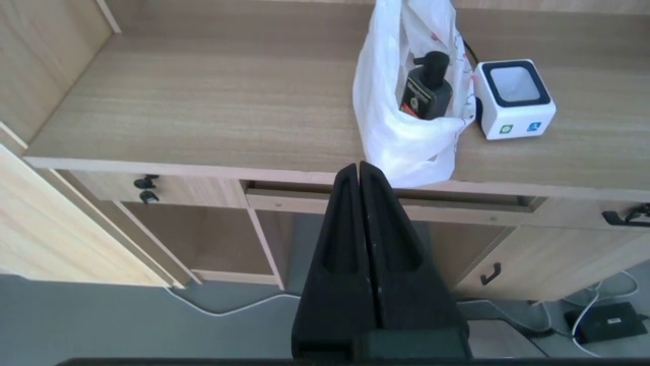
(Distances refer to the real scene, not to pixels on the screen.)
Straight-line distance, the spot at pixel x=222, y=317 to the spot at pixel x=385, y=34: 95 cm.
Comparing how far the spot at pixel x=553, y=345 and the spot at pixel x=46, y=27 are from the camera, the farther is the spot at pixel x=553, y=345.
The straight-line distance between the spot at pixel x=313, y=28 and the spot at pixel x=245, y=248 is 67 cm.
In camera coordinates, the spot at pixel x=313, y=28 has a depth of 72 cm.
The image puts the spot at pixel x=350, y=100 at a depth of 59 cm.
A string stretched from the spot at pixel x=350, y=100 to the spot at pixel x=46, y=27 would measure 51 cm.
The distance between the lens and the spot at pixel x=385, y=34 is 47 cm.
